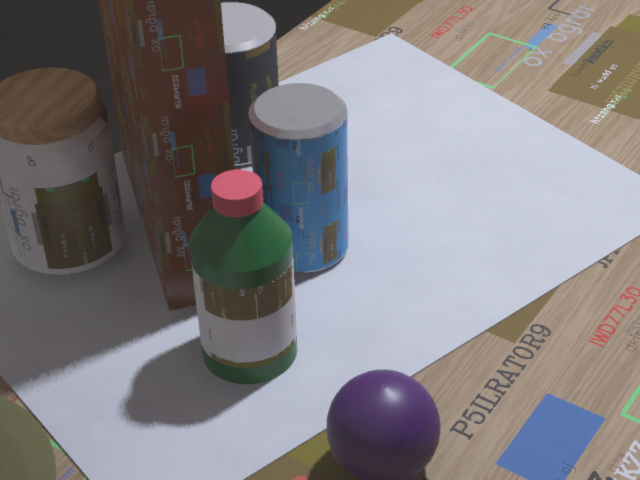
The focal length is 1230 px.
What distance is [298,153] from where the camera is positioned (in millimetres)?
804

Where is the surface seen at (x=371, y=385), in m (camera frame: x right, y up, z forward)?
(0.029, -0.083, 0.698)

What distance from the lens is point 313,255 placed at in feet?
2.822

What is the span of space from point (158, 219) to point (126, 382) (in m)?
0.107

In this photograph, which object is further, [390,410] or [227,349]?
[227,349]

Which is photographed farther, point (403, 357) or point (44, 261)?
point (44, 261)

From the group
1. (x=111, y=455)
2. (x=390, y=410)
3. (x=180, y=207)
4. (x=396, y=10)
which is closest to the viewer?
(x=390, y=410)

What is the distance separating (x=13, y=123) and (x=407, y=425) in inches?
12.86

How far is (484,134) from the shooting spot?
1005 mm

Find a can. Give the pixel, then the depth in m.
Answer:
(304,168), 0.812 m

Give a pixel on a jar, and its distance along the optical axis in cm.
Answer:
(58, 172), 81.7 cm

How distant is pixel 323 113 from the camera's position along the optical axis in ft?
2.666

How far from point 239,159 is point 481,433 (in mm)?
324

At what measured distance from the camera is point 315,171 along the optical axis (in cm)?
81.6

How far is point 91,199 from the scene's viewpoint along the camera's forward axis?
843 mm

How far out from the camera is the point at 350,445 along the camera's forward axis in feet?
2.267

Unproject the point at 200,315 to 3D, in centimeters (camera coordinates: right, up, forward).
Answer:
(-7.5, -4.8, 77.5)

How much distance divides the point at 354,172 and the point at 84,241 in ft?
0.745

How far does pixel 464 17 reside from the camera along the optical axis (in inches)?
45.66
